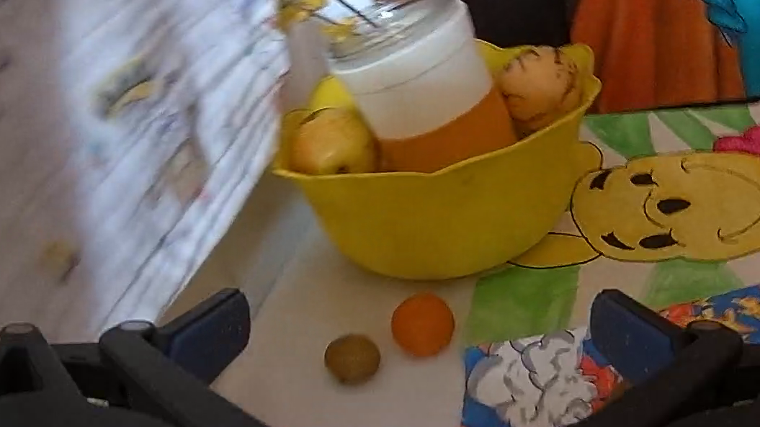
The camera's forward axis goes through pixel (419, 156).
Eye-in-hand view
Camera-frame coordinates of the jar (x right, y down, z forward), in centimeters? [-0.2, -4.3, 28.0]
